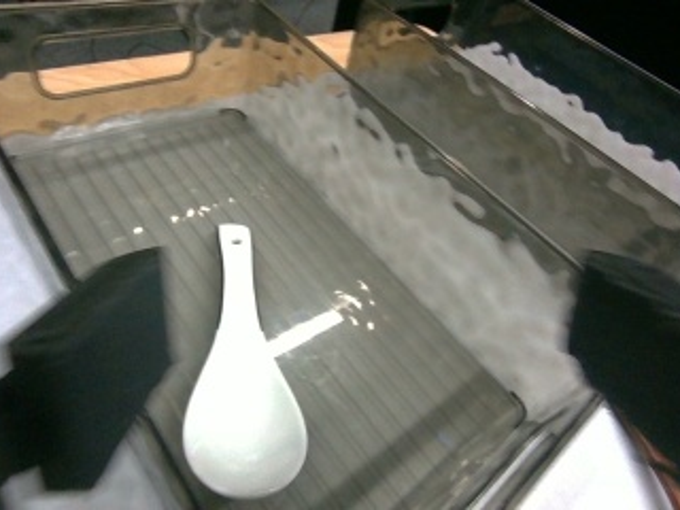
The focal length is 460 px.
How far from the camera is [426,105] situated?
0.304 metres

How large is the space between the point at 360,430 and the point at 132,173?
17.9 centimetres

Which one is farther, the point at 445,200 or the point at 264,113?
the point at 264,113

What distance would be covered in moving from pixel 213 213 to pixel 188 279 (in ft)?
0.150

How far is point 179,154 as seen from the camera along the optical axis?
0.880 ft

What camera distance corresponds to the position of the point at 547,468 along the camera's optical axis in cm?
11.8

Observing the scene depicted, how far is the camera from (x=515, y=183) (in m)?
0.278

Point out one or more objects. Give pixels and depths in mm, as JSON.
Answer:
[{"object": "white ceramic spoon", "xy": [241, 404], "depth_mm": 166}]

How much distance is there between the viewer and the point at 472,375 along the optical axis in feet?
0.729

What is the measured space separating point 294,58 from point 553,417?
211 mm

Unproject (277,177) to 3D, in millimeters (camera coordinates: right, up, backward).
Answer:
(-38, 46, -276)

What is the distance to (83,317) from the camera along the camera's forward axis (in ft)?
0.209

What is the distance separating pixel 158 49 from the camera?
261mm

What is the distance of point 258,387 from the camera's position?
174 millimetres

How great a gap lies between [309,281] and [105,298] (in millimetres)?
165

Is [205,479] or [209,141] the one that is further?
[209,141]

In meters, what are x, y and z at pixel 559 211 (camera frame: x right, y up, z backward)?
(0.124, 0.025, -0.264)

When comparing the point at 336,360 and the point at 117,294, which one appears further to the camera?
the point at 336,360
